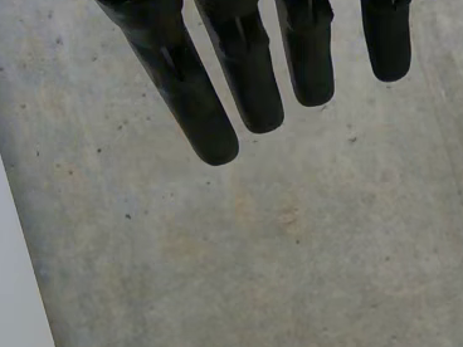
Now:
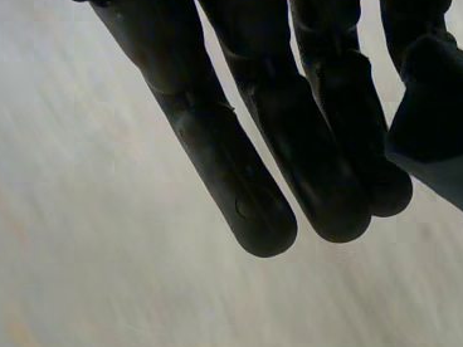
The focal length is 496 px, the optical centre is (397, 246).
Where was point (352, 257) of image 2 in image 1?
out of view
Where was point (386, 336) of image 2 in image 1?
out of view
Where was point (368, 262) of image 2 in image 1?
out of view
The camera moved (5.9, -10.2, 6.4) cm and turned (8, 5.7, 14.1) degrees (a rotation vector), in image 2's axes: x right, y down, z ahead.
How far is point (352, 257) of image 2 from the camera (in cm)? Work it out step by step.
Match in image 1: out of view, so can't triangulate
Depth by eye ≈ 67.2 cm
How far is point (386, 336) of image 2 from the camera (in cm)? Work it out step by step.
Match in image 1: out of view, so can't triangulate
Depth by eye ≈ 65.5 cm
